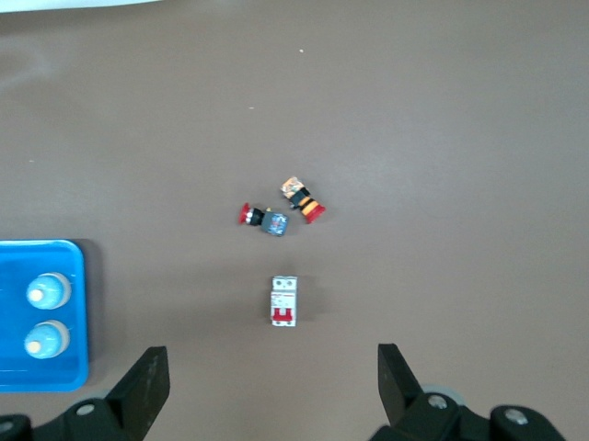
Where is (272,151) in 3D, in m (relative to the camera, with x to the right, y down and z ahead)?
(-0.040, -0.120, 0.606)

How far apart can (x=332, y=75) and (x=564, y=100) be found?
1.253ft

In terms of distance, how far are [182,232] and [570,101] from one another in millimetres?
682

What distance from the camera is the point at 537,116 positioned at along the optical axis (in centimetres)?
58.1

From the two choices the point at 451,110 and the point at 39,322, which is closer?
the point at 451,110

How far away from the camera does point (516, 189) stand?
1.925ft

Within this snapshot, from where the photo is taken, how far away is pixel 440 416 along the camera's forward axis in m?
0.098

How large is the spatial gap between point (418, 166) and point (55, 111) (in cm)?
64.0

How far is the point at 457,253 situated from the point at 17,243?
0.747m

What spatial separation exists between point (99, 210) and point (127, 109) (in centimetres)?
18.4

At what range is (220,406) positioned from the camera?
62.4cm

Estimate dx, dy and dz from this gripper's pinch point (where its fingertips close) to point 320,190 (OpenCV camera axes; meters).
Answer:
(0.052, -0.113, 0.441)

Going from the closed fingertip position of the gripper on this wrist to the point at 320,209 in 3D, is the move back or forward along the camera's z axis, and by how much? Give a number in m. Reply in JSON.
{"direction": "forward", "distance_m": 0.414}

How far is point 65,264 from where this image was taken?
62.5 centimetres

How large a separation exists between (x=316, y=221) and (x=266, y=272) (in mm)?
122

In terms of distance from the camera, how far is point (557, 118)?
1.901ft

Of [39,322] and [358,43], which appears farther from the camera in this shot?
[39,322]

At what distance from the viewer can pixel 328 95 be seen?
0.599 metres

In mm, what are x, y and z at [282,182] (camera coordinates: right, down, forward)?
(-24, -67, 607)

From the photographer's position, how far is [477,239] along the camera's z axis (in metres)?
0.593

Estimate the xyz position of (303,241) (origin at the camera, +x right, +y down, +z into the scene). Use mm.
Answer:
(12, 33, 608)

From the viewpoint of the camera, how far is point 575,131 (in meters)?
0.579

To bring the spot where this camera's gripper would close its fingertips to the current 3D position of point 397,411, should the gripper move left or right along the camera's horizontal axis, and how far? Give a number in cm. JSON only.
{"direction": "right", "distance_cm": 4.5}

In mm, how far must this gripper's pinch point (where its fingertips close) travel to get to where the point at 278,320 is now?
394
